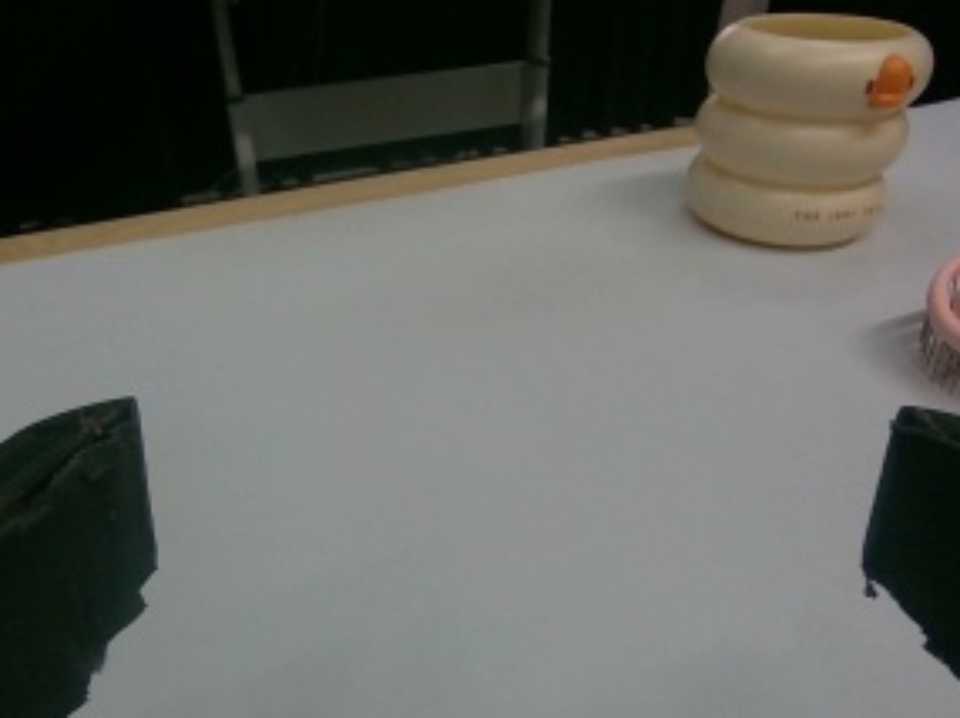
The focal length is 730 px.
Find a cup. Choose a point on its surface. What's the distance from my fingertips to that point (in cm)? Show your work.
Where the fingertips would meet: pixel (501, 452), depth: about 11.4 cm
Cup: pixel (817, 75), depth: about 33.0 cm
Ahead = object depth - fingertip depth = 33.0 - 11.4 = 21.6 cm
Right of the fingertips: about 16.3 cm
Down from the fingertips: about -15.7 cm
Straight-line distance = sqrt(ahead^2 + right^2 + down^2) = sqrt(21.6^2 + 16.3^2 + (-15.7)^2) = 31.3 cm
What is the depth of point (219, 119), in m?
1.635
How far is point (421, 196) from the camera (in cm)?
45.5
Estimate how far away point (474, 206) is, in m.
0.440
